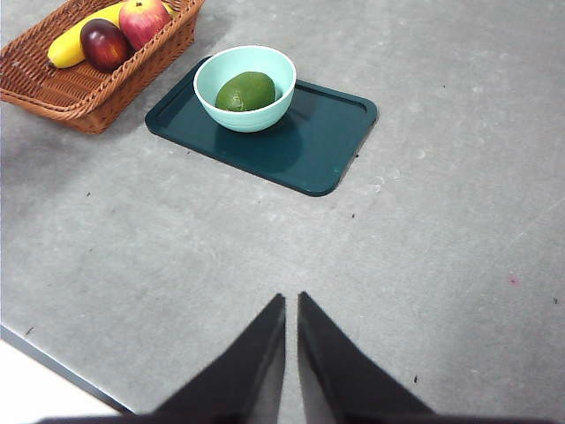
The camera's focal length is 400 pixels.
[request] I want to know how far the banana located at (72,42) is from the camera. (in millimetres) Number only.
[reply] 546
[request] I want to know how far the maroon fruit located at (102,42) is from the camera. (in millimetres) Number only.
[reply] 523
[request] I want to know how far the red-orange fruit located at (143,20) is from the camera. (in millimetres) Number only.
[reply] 530
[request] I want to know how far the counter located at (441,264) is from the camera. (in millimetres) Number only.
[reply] 385
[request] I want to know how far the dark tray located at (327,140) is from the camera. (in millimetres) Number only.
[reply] 480
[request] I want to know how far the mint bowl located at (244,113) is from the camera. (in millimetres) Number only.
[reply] 433
